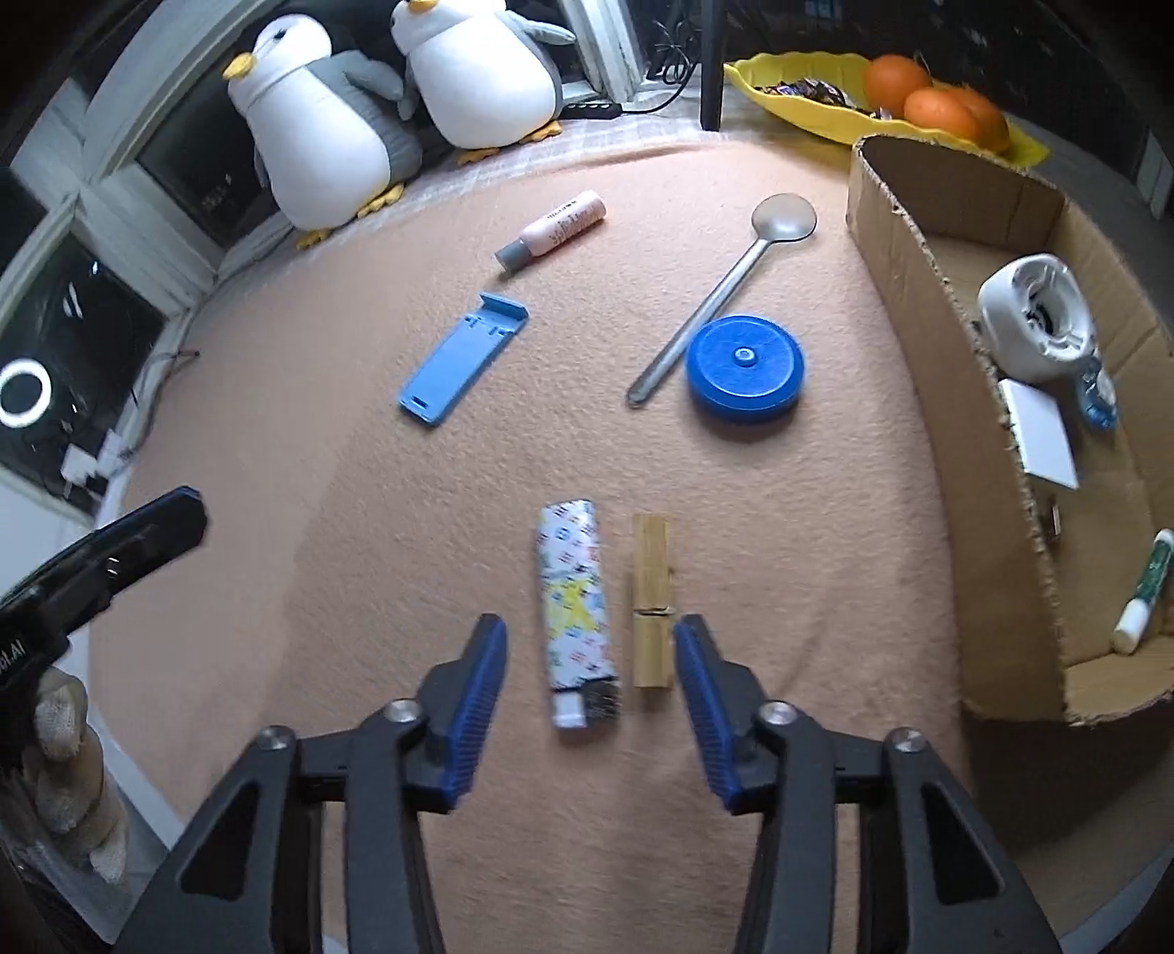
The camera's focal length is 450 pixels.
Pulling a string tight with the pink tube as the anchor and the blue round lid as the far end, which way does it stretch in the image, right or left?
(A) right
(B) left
A
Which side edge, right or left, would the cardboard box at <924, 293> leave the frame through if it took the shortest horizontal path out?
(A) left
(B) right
B
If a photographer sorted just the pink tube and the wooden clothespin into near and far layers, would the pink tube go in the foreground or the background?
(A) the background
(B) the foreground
A
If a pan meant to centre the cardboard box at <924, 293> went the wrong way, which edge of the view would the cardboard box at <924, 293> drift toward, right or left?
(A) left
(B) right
B
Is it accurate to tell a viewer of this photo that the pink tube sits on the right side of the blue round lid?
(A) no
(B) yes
A
